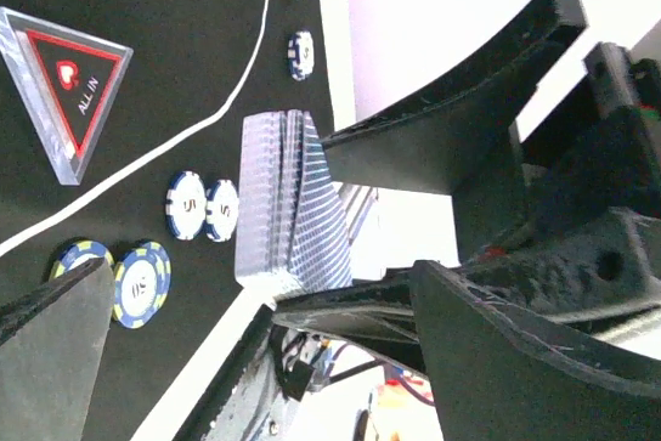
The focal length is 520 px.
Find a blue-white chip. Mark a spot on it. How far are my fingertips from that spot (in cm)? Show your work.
Where the fingertips would meet: pixel (256, 268), depth ≈ 14.9 cm
Blue-white chip: pixel (187, 198), depth ≈ 30.5 cm
Forward = object depth - fingertip depth = 30.5 - 14.9 = 15.6 cm
Right of the fingertips ≈ -4.3 cm
Down from the fingertips ≈ -2.2 cm
Distance = √(forward² + right² + down²) = √(15.6² + (-4.3)² + (-2.2)²) = 16.3 cm
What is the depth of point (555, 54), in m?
0.170
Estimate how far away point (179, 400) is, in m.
0.315
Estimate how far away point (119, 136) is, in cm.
25.3
